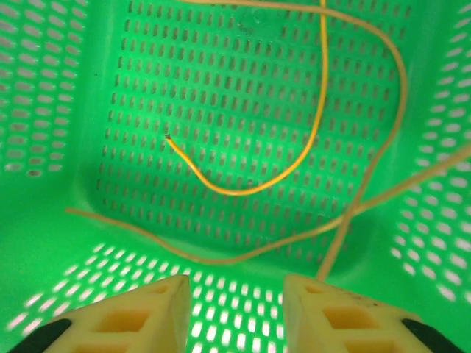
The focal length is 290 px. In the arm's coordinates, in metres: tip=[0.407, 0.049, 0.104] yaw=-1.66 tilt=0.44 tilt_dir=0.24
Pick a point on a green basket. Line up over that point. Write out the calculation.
Green basket: pixel (101, 77)
Where the gripper would land: (257, 231)
Error right in the image ≈ -0.100 m
Error up in the image ≈ 0.098 m
Image right, in the arm's axes = (cos(yaw), sin(yaw)) = (cos(-1.66), sin(-1.66)) = (-0.089, -0.996)
Image up, in the arm's axes = (-sin(yaw), cos(yaw)) = (0.996, -0.089)
Move = error right × image right + error up × image up = -0.100 × (-0.089, -0.996) + 0.098 × (0.996, -0.089) = (0.107, 0.091) m
New position = tip + move = (0.407, 0.049) + (0.107, 0.091) = (0.514, 0.140) m
Length of the move = √(0.107² + 0.091²) = 0.140 m
Already lined up (within 0.02 m)? 0.140 ≥ 0.02, so no
